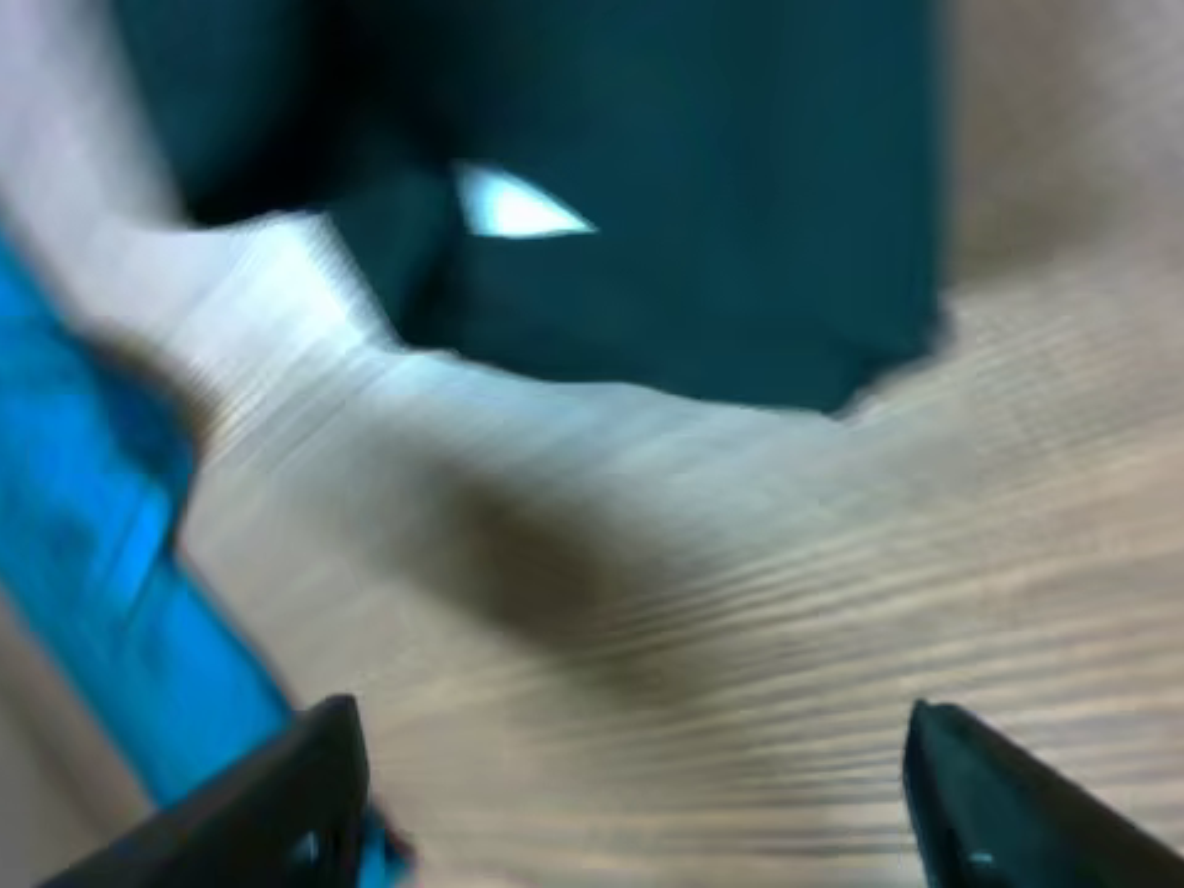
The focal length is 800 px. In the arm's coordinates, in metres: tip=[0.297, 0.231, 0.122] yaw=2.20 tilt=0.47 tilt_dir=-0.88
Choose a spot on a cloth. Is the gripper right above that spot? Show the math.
Cloth: at (38, 440)
Where the gripper would land: (891, 375)
Error right in the image ≈ -0.420 m
Error up in the image ≈ -0.108 m
Image right, in the arm's axes = (cos(yaw), sin(yaw)) = (cos(2.20), sin(2.20)) = (-0.589, 0.808)
Image up, in the arm's axes = (-sin(yaw), cos(yaw)) = (-0.808, -0.589)
Move = error right · image right + error up · image up = -0.420 · (-0.589, 0.808) + (-0.108) · (-0.808, -0.589) = (0.335, -0.276) m
Target = tip + move = (0.297, 0.231) + (0.335, -0.276) = (0.632, -0.045) m
Length of the move = √(0.335² + (-0.276)²) = 0.434 m
Lined up (within 0.02 m)? 0.434 ≥ 0.02, so no
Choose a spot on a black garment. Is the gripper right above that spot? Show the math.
Black garment: at (723, 122)
Where the gripper would land: (891, 375)
Error right in the image ≈ -0.048 m
Error up in the image ≈ 0.058 m
Image right, in the arm's axes = (cos(yaw), sin(yaw)) = (cos(2.20), sin(2.20)) = (-0.589, 0.808)
Image up, in the arm's axes = (-sin(yaw), cos(yaw)) = (-0.808, -0.589)
Move = error right · image right + error up · image up = -0.048 · (-0.589, 0.808) + 0.058 · (-0.808, -0.589) = (-0.019, -0.073) m
Target = tip + move = (0.297, 0.231) + (-0.019, -0.073) = (0.278, 0.158) m
Length of the move = √((-0.019)² + (-0.073)²) = 0.075 m
Lined up (within 0.02 m)? 0.075 ≥ 0.02, so no
